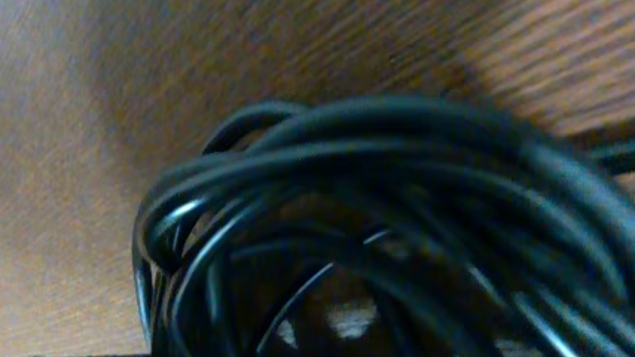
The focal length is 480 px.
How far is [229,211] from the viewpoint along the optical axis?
78 mm

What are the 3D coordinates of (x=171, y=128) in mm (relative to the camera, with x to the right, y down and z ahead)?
(-31, -10, 100)

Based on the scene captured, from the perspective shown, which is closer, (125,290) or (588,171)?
(588,171)

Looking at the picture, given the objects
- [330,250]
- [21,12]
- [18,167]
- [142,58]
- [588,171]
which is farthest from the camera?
[18,167]

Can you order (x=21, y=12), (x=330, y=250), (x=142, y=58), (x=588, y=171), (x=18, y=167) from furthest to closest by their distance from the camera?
(x=18, y=167) → (x=21, y=12) → (x=142, y=58) → (x=330, y=250) → (x=588, y=171)

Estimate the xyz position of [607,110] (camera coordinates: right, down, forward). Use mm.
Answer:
(30, -7, 55)

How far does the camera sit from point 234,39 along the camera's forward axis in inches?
3.23

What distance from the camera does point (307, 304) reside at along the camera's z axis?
0.092 meters

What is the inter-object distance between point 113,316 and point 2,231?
0.085 metres

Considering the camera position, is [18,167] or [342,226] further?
[18,167]

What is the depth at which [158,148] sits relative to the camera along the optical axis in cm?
10.5

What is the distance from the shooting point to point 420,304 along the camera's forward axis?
2.76 inches

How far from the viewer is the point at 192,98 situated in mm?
93

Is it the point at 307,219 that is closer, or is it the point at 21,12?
the point at 307,219

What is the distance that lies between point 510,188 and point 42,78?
12.5 cm

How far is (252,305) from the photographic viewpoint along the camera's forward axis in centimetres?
10.0

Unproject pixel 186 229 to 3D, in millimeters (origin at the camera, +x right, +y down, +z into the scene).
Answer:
(-24, 9, 86)

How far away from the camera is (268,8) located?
0.249ft

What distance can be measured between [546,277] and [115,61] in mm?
93

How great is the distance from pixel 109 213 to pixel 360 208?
0.088 metres

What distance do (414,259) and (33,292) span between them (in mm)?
186

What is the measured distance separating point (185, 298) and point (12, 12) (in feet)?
0.321

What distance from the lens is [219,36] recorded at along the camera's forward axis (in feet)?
0.274
